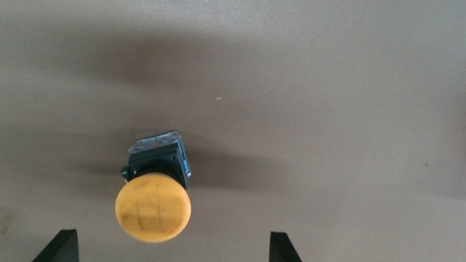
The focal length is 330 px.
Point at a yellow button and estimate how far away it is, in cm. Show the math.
Location: (154, 202)
Endpoints: (115, 208), (190, 208)
Apparent span = 190 - 115 = 75 px
Physical span ~ 3.8 cm
Distance from the camera = focal length * physical span / apparent span = 330 * 3.8 / 75 = 16.7 cm
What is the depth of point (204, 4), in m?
0.21
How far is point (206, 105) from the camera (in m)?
0.23
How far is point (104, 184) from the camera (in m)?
0.24
